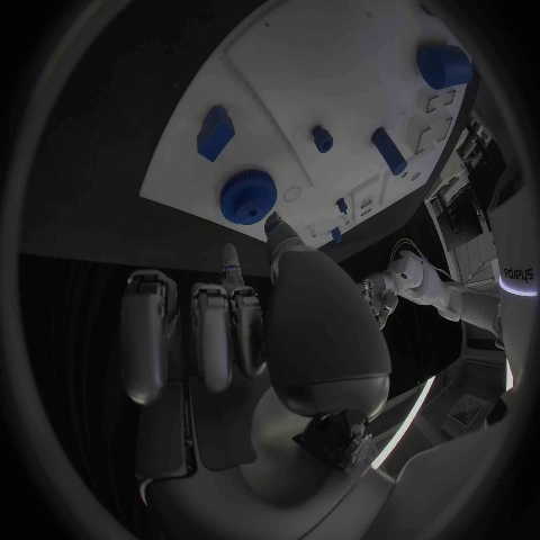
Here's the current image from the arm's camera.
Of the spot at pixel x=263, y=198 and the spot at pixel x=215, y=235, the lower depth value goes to the spot at pixel x=263, y=198.
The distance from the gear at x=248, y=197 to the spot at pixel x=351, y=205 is 209 millimetres.
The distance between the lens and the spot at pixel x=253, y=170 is 126 millimetres.
